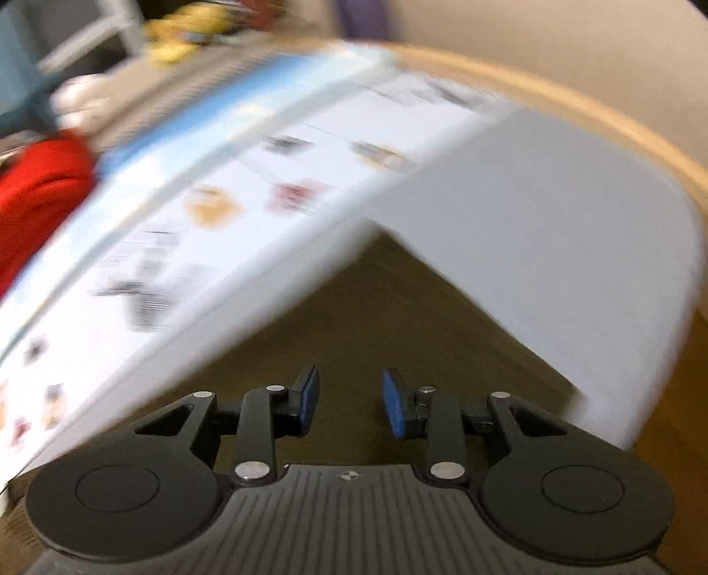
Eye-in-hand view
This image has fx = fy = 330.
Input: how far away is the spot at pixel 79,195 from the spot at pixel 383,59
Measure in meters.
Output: roughly 0.851 m
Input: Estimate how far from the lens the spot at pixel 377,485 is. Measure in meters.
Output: roughly 0.054 m
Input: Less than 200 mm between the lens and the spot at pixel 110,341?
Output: nope
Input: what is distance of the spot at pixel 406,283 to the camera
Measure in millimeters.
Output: roughly 312 mm
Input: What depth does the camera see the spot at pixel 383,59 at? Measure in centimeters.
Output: roughly 65.0 cm
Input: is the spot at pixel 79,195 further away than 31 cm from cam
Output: yep
